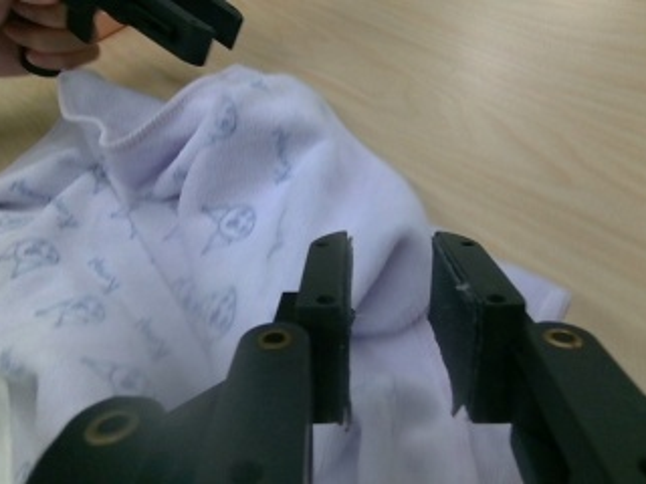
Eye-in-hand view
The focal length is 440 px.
- How far is point (477, 398) from me, looking through this camera? Reply in plain English.
- 72mm.
- Checking: how far is point (439, 71) from my camera right now? Reply in plain English.
- Roughly 275mm.
- Order point (568, 67) and point (150, 65) by distance to the camera: which is closest? Reply in plain English.
- Point (568, 67) is closer to the camera.
